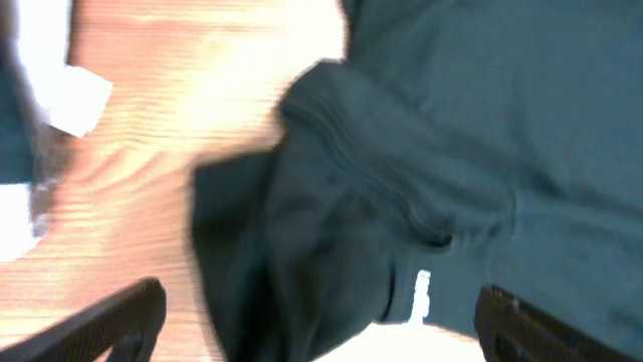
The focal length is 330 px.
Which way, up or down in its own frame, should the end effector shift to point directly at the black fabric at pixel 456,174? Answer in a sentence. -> In gripper coordinates, pointing straight at the black fabric at pixel 456,174 requires the gripper to move down.
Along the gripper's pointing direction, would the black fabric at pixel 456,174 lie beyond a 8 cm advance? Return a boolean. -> true
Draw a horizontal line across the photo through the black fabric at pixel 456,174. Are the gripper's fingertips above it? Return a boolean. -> False.
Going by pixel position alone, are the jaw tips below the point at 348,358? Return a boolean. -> False.
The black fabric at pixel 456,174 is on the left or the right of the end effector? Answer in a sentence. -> Relative to the end effector, the black fabric at pixel 456,174 falls on the right.
